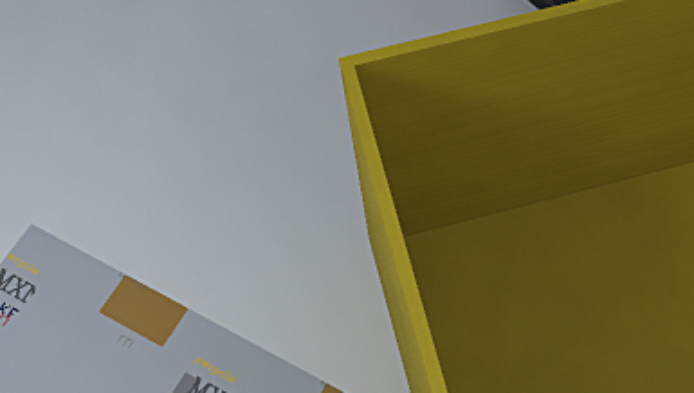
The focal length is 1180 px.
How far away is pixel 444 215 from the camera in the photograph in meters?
0.58

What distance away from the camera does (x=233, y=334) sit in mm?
582

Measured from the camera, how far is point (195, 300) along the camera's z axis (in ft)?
1.94

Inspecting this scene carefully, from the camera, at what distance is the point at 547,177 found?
572 mm
